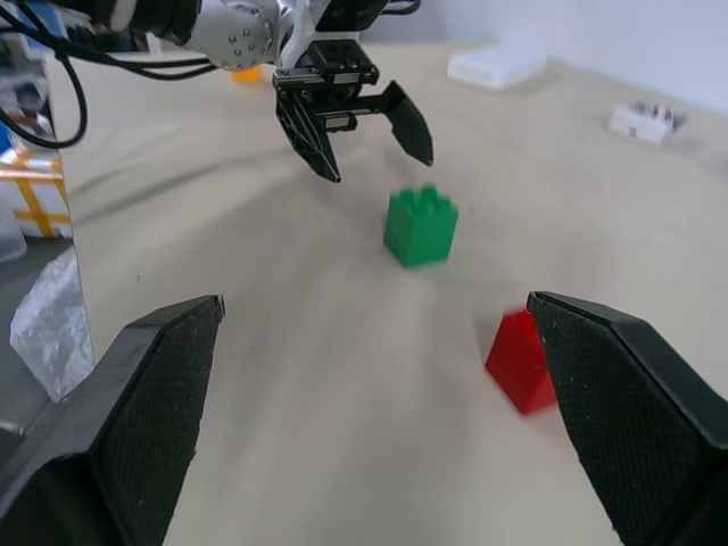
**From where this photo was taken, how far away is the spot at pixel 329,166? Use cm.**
30.9 centimeters

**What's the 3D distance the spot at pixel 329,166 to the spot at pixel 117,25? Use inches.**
6.2 inches

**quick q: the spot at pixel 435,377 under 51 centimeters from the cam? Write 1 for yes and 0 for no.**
1

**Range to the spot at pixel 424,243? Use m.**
0.272 meters

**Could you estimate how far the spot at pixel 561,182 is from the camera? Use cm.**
40.5 centimeters

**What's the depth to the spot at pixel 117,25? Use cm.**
28.2 centimeters

